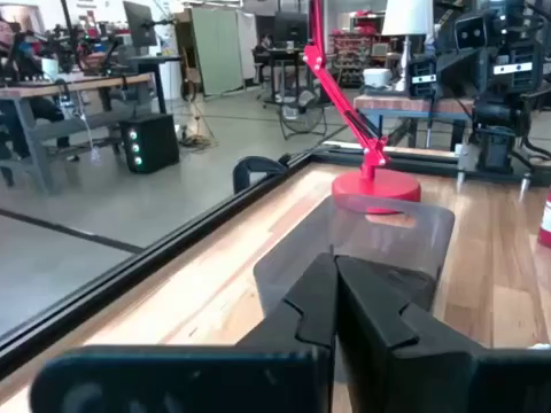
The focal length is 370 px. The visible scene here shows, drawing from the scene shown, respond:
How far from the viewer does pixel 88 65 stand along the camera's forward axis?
3850 mm

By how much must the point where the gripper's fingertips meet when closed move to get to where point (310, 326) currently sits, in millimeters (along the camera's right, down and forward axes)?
(-13, 1, -44)

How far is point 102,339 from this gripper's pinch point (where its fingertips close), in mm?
322

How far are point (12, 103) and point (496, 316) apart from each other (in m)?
3.989

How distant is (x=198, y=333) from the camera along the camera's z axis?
35.3 cm

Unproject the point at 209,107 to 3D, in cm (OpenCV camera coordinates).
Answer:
(-105.2, -160.5, 612.5)

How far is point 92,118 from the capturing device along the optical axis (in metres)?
3.675

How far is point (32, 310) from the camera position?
6.196 feet

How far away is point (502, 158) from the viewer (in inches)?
25.13

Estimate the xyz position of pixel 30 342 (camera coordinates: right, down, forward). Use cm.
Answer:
(-21.4, 11.9, 34.0)

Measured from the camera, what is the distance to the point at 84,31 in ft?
13.425

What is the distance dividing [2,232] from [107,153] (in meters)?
1.859

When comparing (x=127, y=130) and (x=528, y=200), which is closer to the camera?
(x=528, y=200)

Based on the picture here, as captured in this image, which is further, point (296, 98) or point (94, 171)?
point (296, 98)

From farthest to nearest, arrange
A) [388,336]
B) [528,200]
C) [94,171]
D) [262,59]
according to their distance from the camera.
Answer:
[262,59] → [94,171] → [528,200] → [388,336]

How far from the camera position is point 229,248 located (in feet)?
1.630

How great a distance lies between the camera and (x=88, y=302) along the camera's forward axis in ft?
1.264

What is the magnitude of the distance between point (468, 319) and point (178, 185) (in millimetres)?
3302

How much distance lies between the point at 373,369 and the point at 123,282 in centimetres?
39.9

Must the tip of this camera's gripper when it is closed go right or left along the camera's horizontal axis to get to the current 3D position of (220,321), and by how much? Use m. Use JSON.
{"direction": "left", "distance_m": 0.071}

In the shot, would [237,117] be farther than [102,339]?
Yes

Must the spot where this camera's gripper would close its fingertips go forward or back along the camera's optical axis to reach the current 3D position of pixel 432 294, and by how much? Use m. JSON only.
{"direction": "forward", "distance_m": 0.266}

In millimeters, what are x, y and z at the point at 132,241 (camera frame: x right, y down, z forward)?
(-927, 229, 2504)

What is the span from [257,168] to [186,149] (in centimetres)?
404.3

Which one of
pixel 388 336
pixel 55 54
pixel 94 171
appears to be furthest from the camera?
pixel 94 171

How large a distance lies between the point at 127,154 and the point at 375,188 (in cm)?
360.7

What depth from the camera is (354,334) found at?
0.080 meters
